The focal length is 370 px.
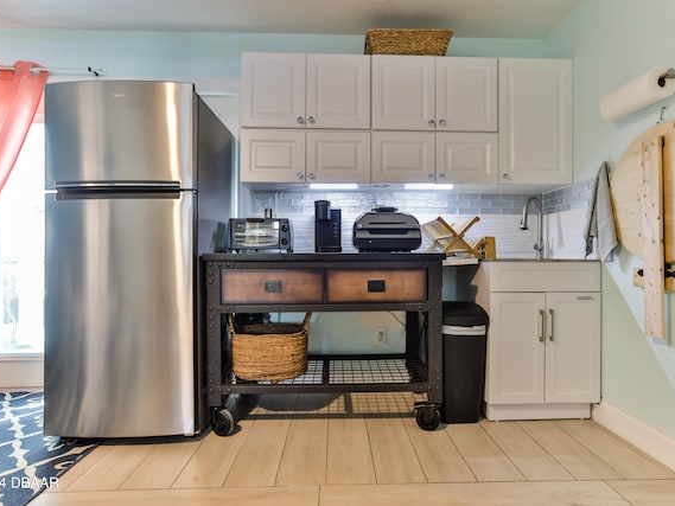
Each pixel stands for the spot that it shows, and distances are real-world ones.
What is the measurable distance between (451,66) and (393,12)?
1.64 ft

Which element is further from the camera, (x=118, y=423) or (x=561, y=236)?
(x=561, y=236)

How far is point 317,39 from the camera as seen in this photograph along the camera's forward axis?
2.54 meters

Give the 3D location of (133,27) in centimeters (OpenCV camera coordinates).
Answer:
(-137, -151, 249)

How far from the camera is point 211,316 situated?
5.96ft

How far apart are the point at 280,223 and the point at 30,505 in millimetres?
1505

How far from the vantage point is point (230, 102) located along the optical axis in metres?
2.56

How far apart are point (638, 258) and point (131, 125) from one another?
2470mm

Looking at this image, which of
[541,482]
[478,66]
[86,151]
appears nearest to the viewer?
[541,482]

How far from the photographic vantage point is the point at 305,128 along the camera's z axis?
2199 millimetres

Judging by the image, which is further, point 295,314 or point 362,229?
point 295,314

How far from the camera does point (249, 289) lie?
1.83 metres

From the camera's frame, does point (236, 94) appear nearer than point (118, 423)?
No

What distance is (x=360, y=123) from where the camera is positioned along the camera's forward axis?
86.8 inches

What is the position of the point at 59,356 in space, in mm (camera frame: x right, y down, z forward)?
(-1301, 485, 1746)

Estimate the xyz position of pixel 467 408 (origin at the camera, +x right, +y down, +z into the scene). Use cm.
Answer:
(69, 83, 194)

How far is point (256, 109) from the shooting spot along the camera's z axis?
7.16 feet

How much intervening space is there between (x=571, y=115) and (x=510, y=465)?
2.00 meters

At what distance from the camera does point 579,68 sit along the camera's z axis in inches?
85.8

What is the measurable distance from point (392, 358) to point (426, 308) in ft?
2.50

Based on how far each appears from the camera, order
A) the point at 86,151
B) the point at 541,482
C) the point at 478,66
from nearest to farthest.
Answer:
the point at 541,482, the point at 86,151, the point at 478,66

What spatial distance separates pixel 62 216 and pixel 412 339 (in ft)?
6.77

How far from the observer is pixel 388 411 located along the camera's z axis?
2.08 metres
